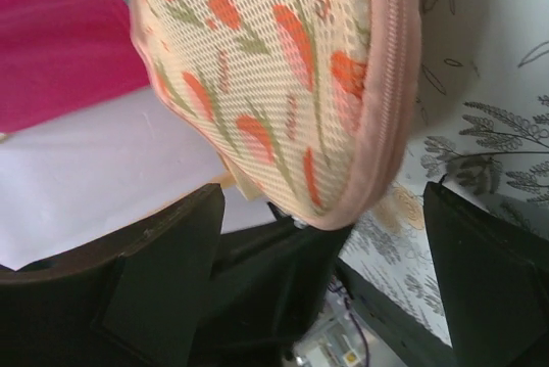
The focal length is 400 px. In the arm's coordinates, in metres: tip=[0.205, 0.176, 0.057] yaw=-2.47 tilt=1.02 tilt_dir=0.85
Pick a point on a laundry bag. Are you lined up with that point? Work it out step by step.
Laundry bag: pixel (276, 0)
Going straight down, the gripper lands at: (420, 136)
Gap right in the image ≈ -0.039 m
Gap up in the image ≈ 0.058 m
Image right, in the arm's axes = (cos(yaw), sin(yaw)) = (cos(-2.47), sin(-2.47)) = (-0.783, -0.622)
Image up, in the arm's axes = (-sin(yaw), cos(yaw)) = (0.622, -0.783)
Move = gap right × image right + gap up × image up = -0.039 × (-0.783, -0.622) + 0.058 × (0.622, -0.783) = (0.067, -0.021) m
New position = tip + move = (0.205, 0.176) + (0.067, -0.021) = (0.272, 0.155) m
Length of the move = √(0.067² + (-0.021)²) = 0.070 m
Lined up (within 0.02 m)? 0.070 ≥ 0.02, so no
